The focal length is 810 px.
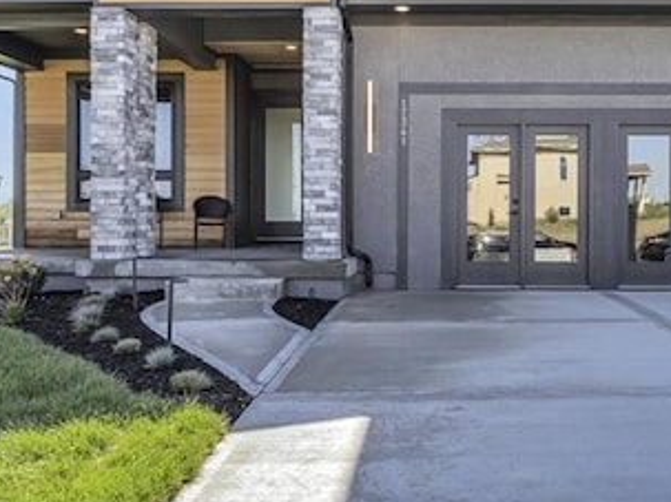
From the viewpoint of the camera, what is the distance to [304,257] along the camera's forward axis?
991 cm

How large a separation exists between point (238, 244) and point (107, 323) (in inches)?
194

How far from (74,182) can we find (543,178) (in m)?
7.46

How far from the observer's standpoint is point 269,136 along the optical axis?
46.1ft

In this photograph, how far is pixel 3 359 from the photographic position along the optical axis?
6.74 metres

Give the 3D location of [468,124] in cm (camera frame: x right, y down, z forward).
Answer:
(176, -167, 1053)

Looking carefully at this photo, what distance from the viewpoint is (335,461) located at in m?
4.24

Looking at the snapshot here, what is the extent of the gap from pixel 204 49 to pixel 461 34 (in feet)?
13.0

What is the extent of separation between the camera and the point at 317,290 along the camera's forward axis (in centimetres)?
986

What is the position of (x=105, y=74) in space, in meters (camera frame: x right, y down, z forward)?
(-2.69, -2.12, 9.96)

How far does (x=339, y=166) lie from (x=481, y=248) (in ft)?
7.62

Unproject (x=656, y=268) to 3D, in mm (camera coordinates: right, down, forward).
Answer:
(4282, 264, 10370)

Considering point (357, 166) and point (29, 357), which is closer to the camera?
point (29, 357)

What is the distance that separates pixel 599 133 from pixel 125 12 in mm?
6113

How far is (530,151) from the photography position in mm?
10471

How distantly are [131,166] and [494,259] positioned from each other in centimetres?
472

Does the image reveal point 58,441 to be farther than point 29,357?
No

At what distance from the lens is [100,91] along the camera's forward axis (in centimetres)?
997

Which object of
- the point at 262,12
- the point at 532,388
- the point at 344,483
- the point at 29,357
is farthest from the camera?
the point at 262,12

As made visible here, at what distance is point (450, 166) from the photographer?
34.8ft

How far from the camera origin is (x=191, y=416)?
194 inches

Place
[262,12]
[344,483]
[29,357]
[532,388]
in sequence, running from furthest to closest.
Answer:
[262,12]
[29,357]
[532,388]
[344,483]

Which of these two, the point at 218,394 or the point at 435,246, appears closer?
the point at 218,394
